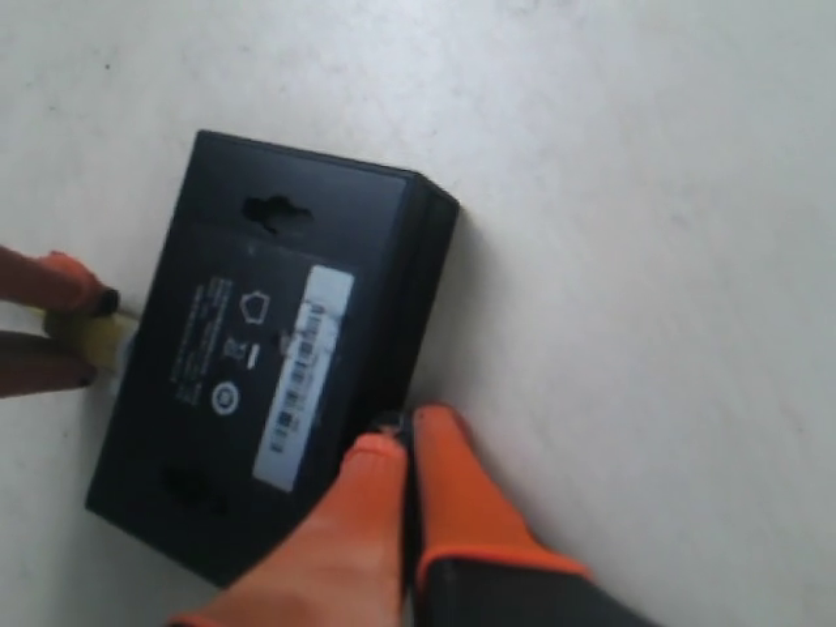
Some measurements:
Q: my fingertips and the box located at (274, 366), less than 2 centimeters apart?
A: No
